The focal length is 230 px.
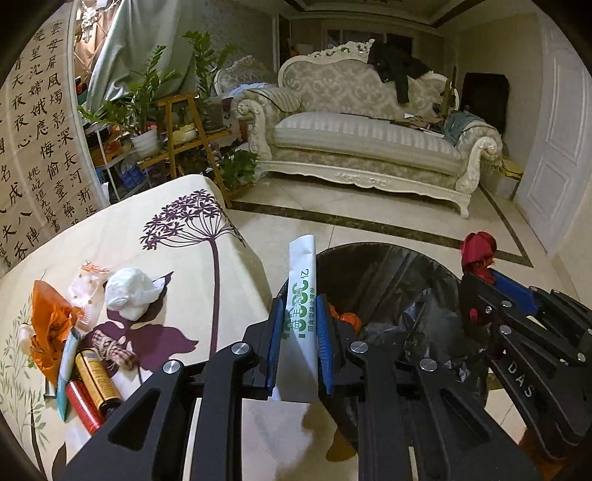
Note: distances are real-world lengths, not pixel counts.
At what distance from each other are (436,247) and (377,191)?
0.613m

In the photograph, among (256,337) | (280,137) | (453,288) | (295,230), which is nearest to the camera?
(256,337)

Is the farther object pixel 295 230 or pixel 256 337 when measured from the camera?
pixel 295 230

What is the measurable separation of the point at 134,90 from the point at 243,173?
2.801 ft

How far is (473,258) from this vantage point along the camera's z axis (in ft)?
0.403

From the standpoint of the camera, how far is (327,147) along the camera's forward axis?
131.6cm

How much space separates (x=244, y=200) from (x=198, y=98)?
0.738m

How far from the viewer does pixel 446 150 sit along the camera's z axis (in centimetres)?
109.9

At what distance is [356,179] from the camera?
1.434 meters

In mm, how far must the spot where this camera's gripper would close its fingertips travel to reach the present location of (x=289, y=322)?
14

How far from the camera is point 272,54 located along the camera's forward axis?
3257 mm

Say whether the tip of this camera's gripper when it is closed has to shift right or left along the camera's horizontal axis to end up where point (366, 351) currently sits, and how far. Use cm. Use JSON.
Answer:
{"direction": "right", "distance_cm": 2.5}

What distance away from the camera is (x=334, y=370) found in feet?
0.230

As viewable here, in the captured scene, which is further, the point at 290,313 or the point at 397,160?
the point at 397,160

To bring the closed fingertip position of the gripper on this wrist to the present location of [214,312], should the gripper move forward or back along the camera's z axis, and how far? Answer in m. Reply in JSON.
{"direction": "forward", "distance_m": 0.030}

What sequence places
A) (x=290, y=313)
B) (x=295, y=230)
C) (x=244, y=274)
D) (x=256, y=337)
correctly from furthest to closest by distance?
(x=295, y=230) → (x=244, y=274) → (x=290, y=313) → (x=256, y=337)

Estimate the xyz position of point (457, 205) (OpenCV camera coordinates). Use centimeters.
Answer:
(120.1, -32.4, 139.5)

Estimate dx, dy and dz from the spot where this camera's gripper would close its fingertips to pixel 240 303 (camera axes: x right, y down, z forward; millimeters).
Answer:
(-44, 7, 36)

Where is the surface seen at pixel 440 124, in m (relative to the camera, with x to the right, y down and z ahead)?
(1.056, -0.920, 1.260)

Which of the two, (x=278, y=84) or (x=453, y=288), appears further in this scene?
(x=278, y=84)

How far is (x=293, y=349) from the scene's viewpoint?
11.0 cm

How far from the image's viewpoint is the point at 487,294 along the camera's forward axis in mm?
102

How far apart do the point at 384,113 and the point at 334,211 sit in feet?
3.413

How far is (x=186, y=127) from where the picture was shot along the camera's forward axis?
958 mm

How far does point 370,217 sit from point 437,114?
115.7 cm

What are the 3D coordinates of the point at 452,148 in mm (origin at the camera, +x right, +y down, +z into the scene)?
(979, -638, 1099)

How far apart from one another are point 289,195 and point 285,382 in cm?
145.1
